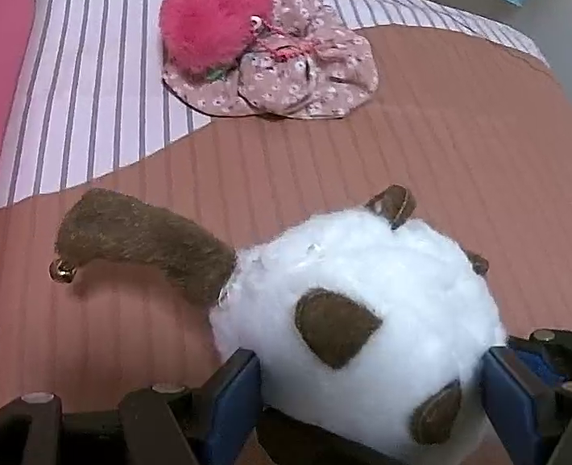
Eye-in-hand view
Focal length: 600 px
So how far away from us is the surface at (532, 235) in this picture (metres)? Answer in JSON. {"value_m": 0.306}
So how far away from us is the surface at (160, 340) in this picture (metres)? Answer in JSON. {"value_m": 0.228}
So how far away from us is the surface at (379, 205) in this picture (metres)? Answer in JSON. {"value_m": 0.171}
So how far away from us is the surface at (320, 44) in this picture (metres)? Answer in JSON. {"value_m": 0.325}
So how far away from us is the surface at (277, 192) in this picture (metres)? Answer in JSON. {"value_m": 0.288}
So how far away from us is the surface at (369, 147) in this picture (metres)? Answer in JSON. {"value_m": 0.320}
